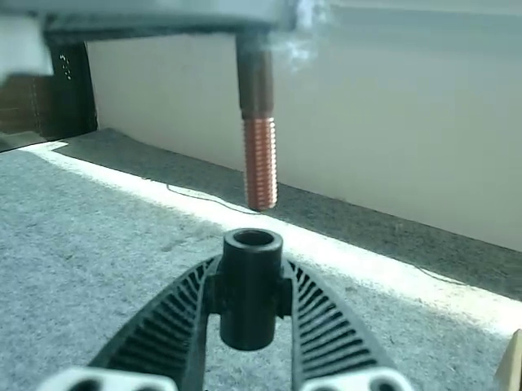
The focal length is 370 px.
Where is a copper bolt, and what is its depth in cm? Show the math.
Location: (253, 50)
Edge pixels: (252, 34), (263, 209)
Size in the image = √((263 − 252)² + (209 − 34)²) = 175 px
True size ≈ 5.3 cm
Depth = focal length × true size ÷ size in the image = 370 × 5.3 ÷ 175 = 11.2 cm
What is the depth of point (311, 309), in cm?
10.0
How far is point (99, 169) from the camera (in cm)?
57.1
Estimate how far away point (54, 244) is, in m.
0.385
